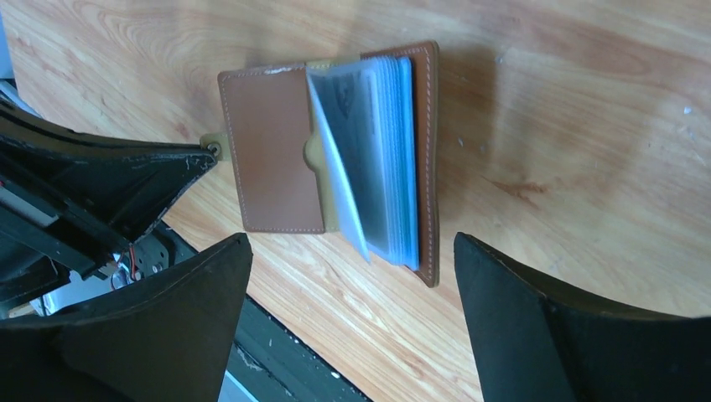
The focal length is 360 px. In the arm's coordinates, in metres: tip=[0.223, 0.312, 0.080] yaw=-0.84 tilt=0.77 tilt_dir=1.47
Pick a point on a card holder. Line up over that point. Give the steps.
Card holder: pixel (285, 194)
Where the gripper would land: (370, 221)
Gap right in the image ~ -0.075 m
Gap up in the image ~ -0.006 m (measured in the arm's xy plane; from this camera angle, the point appears above the landing spot)
Image right, in the arm's axes = (cos(yaw), sin(yaw)) = (cos(-0.84), sin(-0.84)) = (0.667, -0.745)
Image up, in the arm's axes = (-sin(yaw), cos(yaw)) = (0.745, 0.667)
Move = gap right * image right + gap up * image up = -0.075 * (0.667, -0.745) + (-0.006) * (0.745, 0.667) = (-0.054, 0.052) m
New position = tip + move = (0.223, 0.312) + (-0.054, 0.052) = (0.169, 0.364) m
Distance to move = sqrt((-0.054)**2 + 0.052**2) = 0.075 m
Lined up to begin with (within 0.02 m)? 0.075 >= 0.02, so no
